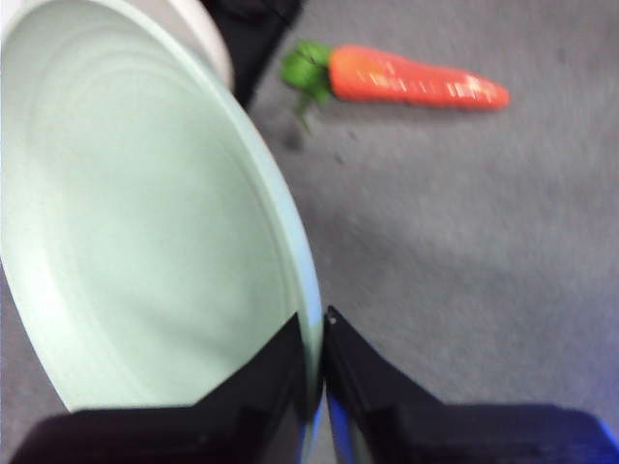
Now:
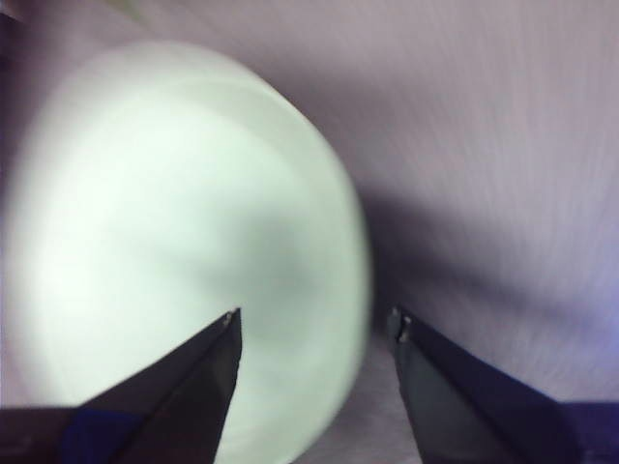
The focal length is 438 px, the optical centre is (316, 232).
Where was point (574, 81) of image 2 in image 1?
[598, 188]
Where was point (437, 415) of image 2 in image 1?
on the gripper
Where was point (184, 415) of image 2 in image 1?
on the gripper
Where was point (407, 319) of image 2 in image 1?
on the gripper
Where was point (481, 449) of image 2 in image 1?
on the gripper
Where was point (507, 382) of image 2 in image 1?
on the gripper
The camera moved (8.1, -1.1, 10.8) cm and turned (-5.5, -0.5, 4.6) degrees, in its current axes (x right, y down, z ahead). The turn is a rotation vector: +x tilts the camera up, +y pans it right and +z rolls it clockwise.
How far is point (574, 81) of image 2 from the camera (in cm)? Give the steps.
Match in image 1: (598, 188)
Lens distortion: small
Corrected for the turn = (598, 188) rotated by (5.5, 0.5, -4.6) degrees = (602, 121)
Disparity in y = 121 - 81 = 40 px
Pixels from centre = 121 - 232 = -111 px
Depth = (focal length × move down - pixels from centre × move ahead) / disparity = (438 × (-1.1) - (-111) × 10.8) / 40 = (-481.8 - (-1198.8)) / 40 = 717 / 40 = 17.9 cm
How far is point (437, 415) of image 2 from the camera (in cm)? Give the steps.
Match in image 1: it moves with the camera, so can't triangulate
Estimated depth ≈ 9.5 cm
